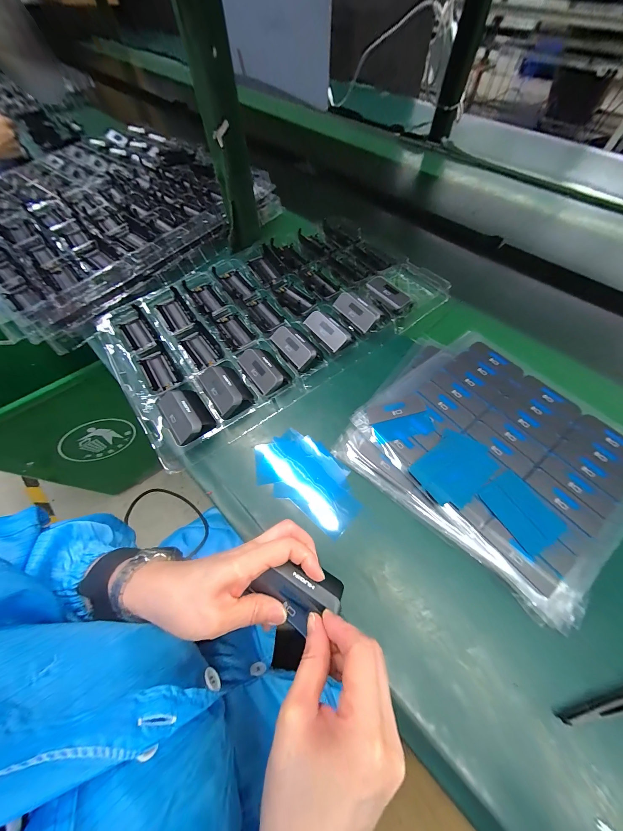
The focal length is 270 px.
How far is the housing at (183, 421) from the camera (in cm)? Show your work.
Edge pixels: (170, 390), (199, 437)
Real size ≈ 7.1 cm
Size in the image = √((199 - 170)² + (437 - 390)²) = 55 px
Depth = focal length · real size / size in the image = 270 · 7.1 / 55 = 34.9 cm
